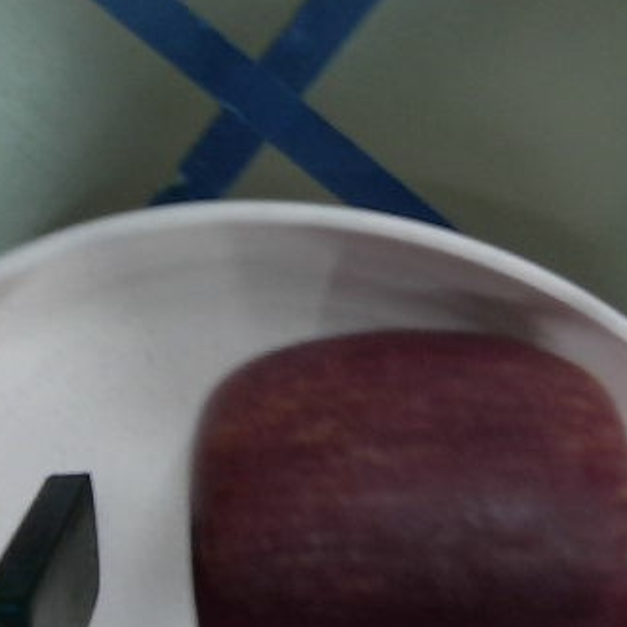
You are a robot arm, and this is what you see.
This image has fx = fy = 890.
lateral offset of the apple from the gripper fingers? Use a full sentence.
Laterally, the apple lies away from the gripper tips by 0.6cm to the right.
